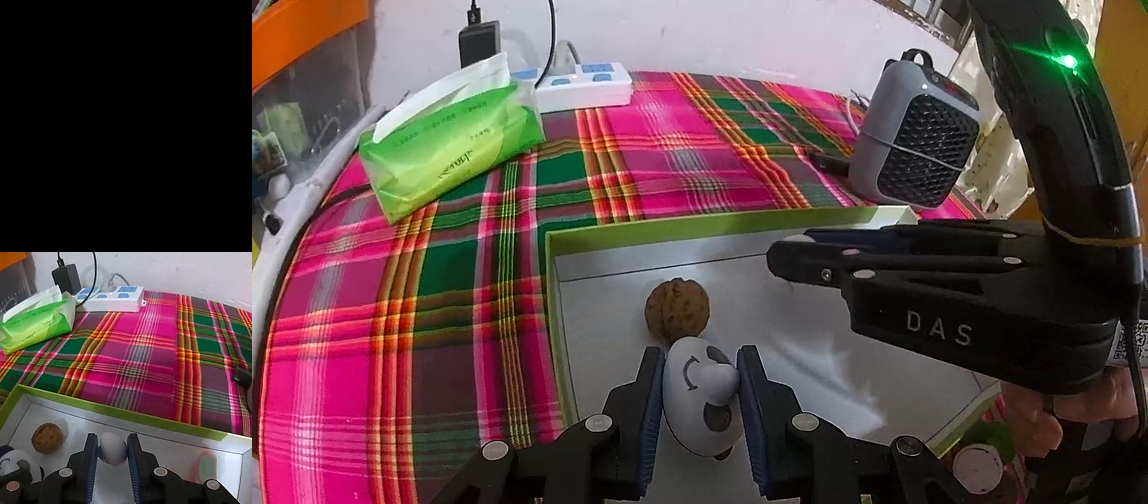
Question: Tell me the distance from the camera to the tray located at [111, 407].
Options: 251 millimetres | 132 millimetres | 476 millimetres
Answer: 132 millimetres

Question: Ranking the panda toy located at [12, 464] and the spot at pixel [144, 386] by distance from the camera, which comes out farther?
Options: the spot at pixel [144, 386] | the panda toy located at [12, 464]
Answer: the spot at pixel [144, 386]

Question: Which is the far one, the walnut located at [48, 438] or the spot at pixel [34, 399]?
Options: the spot at pixel [34, 399] | the walnut located at [48, 438]
Answer: the spot at pixel [34, 399]

Question: Is the spot at pixel [50, 497] less than 84 millimetres from the camera?
Options: No | Yes
Answer: Yes

Question: Looking at this photo, is the spot at pixel [136, 494] or the spot at pixel [11, 342] farther from where the picture was taken?
Options: the spot at pixel [11, 342] | the spot at pixel [136, 494]
Answer: the spot at pixel [11, 342]

Question: Need the farther of the spot at pixel [21, 325] and the spot at pixel [40, 468] from the camera.
Options: the spot at pixel [21, 325] | the spot at pixel [40, 468]
Answer: the spot at pixel [21, 325]

Question: Based on this photo, what's the distance between the walnut located at [48, 438] and the tray located at [111, 407]?
Options: 232 millimetres | 61 millimetres | 95 millimetres | 149 millimetres
Answer: 61 millimetres

